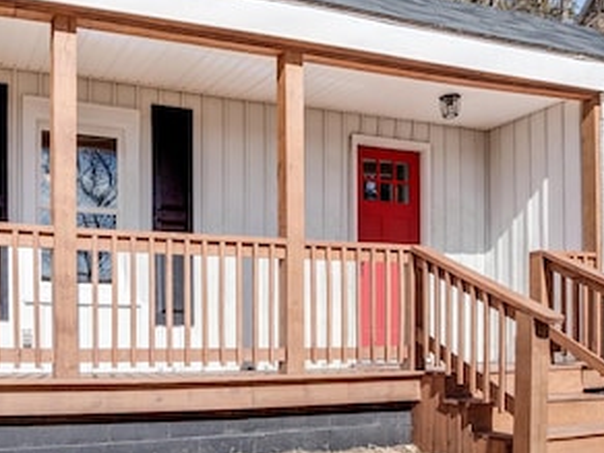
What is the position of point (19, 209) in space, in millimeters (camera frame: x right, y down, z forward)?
(-2049, -116, 6514)

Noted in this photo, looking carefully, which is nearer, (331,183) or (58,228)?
(58,228)

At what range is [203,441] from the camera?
17.9 feet

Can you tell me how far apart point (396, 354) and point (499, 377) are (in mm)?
962

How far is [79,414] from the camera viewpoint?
198 inches

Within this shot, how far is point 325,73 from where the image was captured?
22.1 feet

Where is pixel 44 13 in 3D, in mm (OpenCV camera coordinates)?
(-1451, -1199, 4997)

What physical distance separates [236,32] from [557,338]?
2713 mm

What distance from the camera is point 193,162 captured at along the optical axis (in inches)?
287

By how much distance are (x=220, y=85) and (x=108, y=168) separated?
3.55 feet

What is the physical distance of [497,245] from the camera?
8.61m

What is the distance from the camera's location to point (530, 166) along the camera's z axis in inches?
322

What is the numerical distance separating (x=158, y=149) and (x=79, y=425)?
263 cm

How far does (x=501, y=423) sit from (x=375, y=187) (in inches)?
114

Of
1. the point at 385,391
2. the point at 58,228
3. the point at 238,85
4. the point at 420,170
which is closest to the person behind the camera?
the point at 58,228

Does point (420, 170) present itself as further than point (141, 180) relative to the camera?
Yes

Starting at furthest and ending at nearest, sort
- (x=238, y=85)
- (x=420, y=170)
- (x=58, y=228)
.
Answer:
(x=420, y=170) > (x=238, y=85) > (x=58, y=228)

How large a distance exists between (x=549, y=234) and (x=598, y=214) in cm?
68

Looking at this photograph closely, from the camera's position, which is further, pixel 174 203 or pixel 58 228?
pixel 174 203

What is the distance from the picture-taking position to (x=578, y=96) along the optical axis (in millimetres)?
7327

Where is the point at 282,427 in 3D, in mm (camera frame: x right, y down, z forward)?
(-130, 1220, 5737)

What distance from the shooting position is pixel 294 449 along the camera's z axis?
5767 mm

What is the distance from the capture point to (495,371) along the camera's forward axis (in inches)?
247
